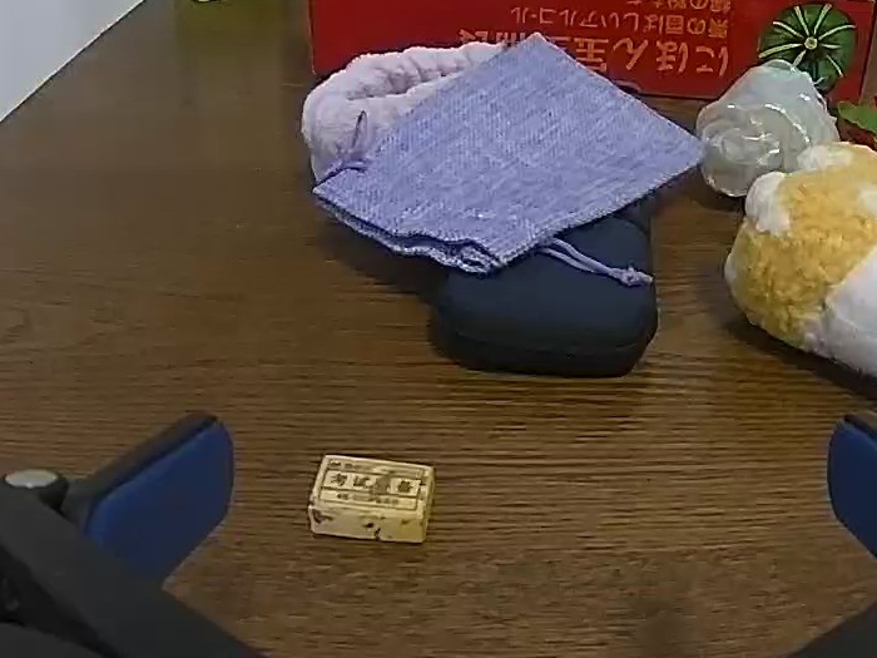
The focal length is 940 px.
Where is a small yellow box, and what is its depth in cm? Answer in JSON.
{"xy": [370, 498], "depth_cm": 23.5}
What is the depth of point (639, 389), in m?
0.300
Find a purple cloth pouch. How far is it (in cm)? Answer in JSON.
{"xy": [505, 158], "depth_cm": 36.6}
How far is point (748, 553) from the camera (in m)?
0.237
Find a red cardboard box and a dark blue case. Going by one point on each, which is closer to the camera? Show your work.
Red cardboard box: at (586, 9), depth ≈ 50.9 cm
Dark blue case: at (556, 301), depth ≈ 29.9 cm
Compare the depths: 29.9 < 50.9
Closer to the camera: dark blue case
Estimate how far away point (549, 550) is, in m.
0.237
